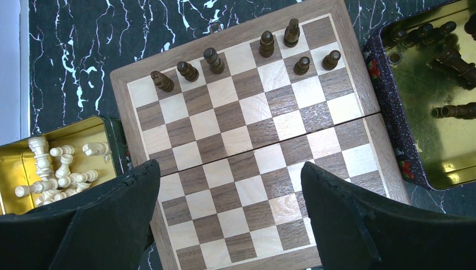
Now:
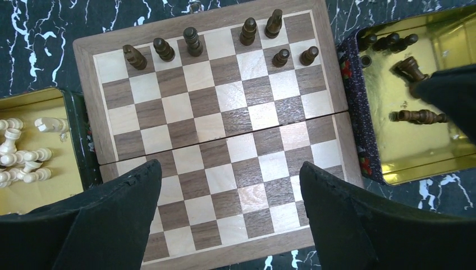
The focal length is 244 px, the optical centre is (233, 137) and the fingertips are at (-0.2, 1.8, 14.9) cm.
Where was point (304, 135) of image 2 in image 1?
[334, 141]
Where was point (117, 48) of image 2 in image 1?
[147, 74]
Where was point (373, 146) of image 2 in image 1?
[412, 148]
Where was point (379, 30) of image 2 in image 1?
[409, 23]
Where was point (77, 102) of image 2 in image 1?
[116, 126]
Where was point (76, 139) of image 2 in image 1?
[116, 160]
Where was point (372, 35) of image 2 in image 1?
[400, 30]
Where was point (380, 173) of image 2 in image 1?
[423, 177]
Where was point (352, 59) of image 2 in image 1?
[378, 58]
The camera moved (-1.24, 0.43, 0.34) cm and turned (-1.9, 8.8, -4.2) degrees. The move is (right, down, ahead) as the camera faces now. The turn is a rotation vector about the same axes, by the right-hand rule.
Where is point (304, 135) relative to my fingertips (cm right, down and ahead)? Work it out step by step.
Match in image 1: (334, 141)
Lens distortion: small
Without the rotation = (334, 141) rotated by (1.9, -8.8, 4.2) degrees = (292, 139)
Disparity in x = 292 - 304 = -12 px
Pixels from centre = 292 - 233 = 59 px
Depth = (focal length * move right - pixels from centre * move ahead) / disparity = (244 * (-1.24) - 59 * 0.34) / (-12) = (-302.56 - 20.06) / (-12) = -322.62 / (-12) = 26.9 cm
Right of the camera = (x - centre x) * depth / focal length = (304 - 233) * 26.9 / 244 = 7.8 cm
Down from the camera = (y - centre y) * depth / focal length = (135 - 137) * 26.9 / 244 = -0.2 cm
Offset = (right, down, depth) - fingertips = (7.8, -0.2, 26.9) - (-0.2, 1.8, 14.9) = (8.0, -2.0, 12.0) cm
Is that point where the fingertips would close? no
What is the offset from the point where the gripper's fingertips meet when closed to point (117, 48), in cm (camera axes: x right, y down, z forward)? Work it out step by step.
Match in image 1: (147, 74)
Lens distortion: small
Without the rotation = (147, 74) rotated by (1.9, -8.8, 4.2) degrees = (107, 53)
Disparity in x = 107 - 117 = -10 px
Pixels from centre = 107 - 233 = -126 px
Depth = (focal length * move right - pixels from centre * move ahead) / disparity = (244 * (-1.24) - (-126) * 0.34) / (-10) = (-302.56 - (-42.84)) / (-10) = -259.72 / (-10) = 26.0 cm
Right of the camera: about -12.5 cm
Down from the camera: about -9.6 cm
Offset = (right, down, depth) - fingertips = (-12.5, -9.6, 26.0) - (-0.2, 1.8, 14.9) = (-12.3, -11.4, 11.1) cm
Is that point where the fingertips would close? no
